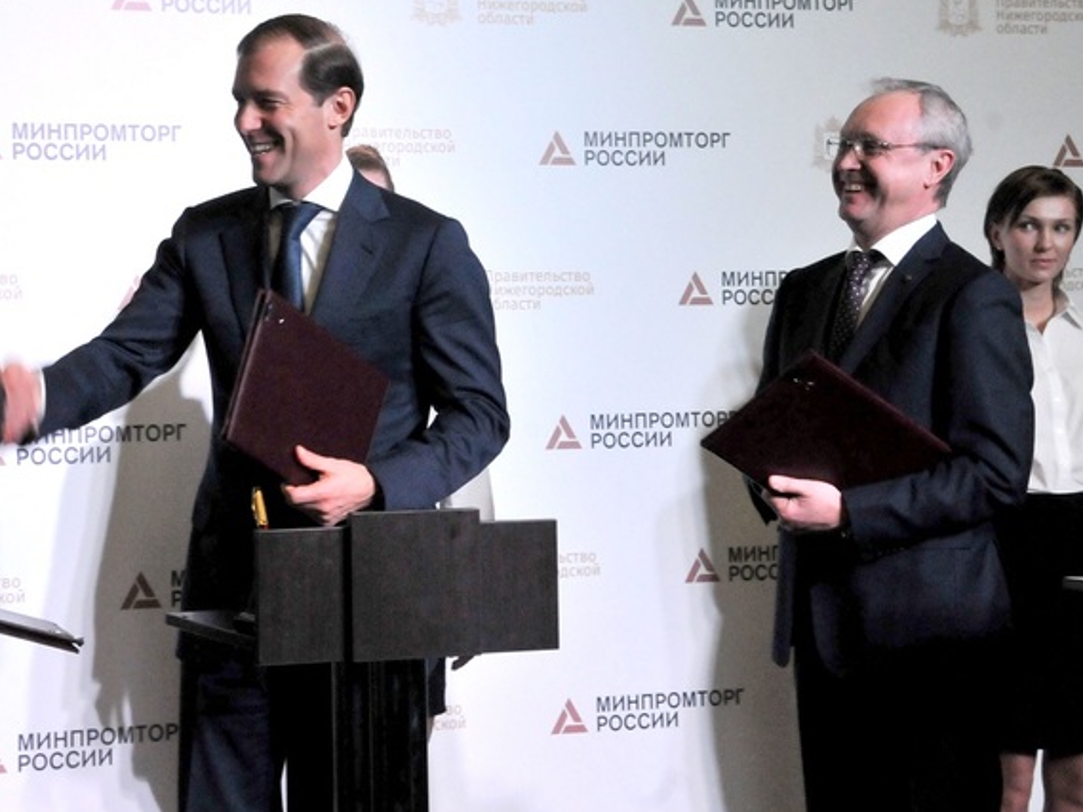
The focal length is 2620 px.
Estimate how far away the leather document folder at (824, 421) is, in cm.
404.0
